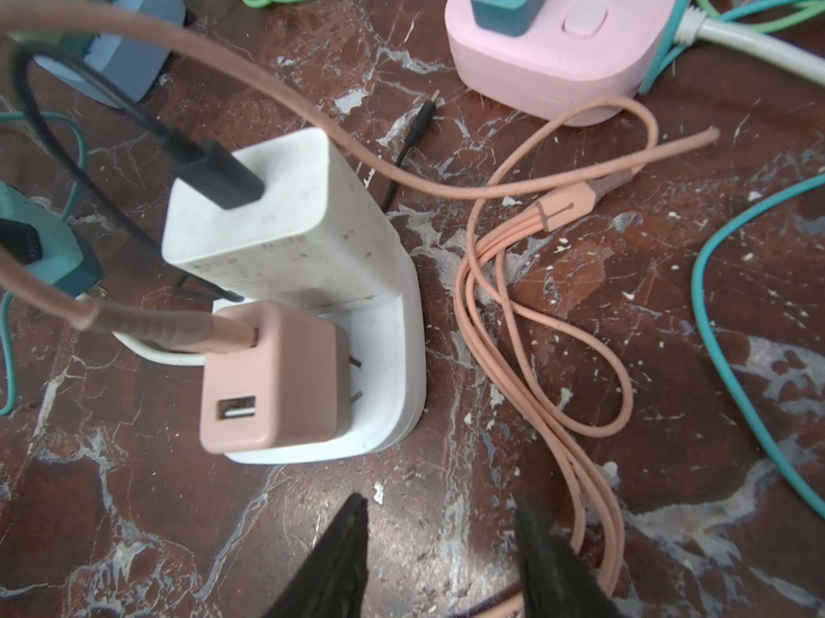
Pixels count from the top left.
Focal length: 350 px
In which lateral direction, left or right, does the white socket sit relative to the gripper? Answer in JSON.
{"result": "left"}
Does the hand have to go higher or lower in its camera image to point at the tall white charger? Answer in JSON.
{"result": "up"}
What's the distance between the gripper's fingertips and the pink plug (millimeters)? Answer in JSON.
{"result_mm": 55}
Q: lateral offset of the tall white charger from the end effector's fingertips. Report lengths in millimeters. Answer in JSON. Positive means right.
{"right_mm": -42}
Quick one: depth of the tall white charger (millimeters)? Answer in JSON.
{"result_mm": 94}
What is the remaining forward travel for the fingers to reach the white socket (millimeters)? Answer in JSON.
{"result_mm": 40}
